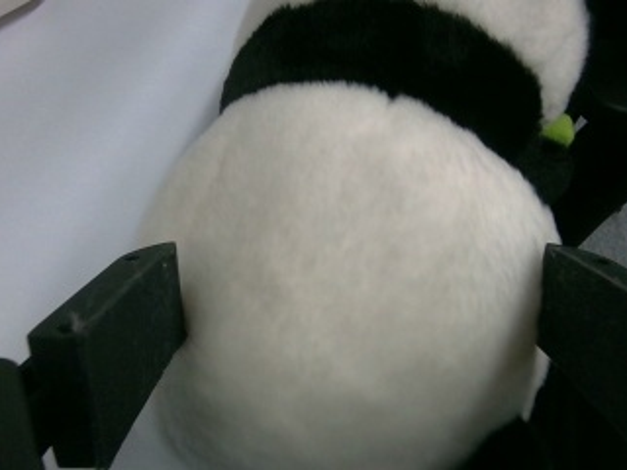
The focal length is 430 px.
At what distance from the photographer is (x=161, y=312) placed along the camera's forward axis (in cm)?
8.8

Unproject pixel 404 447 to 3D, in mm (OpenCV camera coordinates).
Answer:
(20, 46, 91)

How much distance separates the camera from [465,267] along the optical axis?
3.55 inches

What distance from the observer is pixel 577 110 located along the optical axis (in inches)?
12.84

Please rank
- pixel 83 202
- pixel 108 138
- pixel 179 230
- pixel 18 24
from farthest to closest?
pixel 18 24 > pixel 108 138 > pixel 83 202 > pixel 179 230

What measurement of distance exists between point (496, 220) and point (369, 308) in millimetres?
35

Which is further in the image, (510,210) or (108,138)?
(108,138)

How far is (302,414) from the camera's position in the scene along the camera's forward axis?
0.294 feet

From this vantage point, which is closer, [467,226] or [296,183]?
[467,226]

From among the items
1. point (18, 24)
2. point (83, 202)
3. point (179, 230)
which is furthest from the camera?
point (18, 24)

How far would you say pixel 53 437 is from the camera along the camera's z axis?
65 millimetres

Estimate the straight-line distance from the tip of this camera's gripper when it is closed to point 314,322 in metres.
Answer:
0.029

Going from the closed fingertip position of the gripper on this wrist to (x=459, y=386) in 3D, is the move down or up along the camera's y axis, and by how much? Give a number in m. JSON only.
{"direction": "down", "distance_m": 0.025}

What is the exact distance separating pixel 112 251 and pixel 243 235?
0.387 feet

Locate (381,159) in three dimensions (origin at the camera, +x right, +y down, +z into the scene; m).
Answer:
(0.018, -0.021, 0.116)

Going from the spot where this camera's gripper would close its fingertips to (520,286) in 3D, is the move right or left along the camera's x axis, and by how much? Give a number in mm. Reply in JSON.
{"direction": "right", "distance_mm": 35}

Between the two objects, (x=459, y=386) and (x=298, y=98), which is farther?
(x=298, y=98)

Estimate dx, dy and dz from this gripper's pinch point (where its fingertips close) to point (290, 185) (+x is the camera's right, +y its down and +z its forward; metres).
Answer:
(-0.017, -0.021, 0.003)

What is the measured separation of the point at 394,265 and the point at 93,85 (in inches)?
9.06

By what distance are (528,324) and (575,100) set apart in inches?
11.92

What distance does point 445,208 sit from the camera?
92 millimetres

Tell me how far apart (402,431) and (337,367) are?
2.1 cm

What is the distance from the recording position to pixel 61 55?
250mm

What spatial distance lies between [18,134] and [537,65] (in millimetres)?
237

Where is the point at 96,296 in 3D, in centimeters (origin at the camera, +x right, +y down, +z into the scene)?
(-3.7, 1.0, 7.2)

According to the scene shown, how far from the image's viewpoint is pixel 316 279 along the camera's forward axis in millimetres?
91

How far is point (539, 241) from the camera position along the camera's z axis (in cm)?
9.7
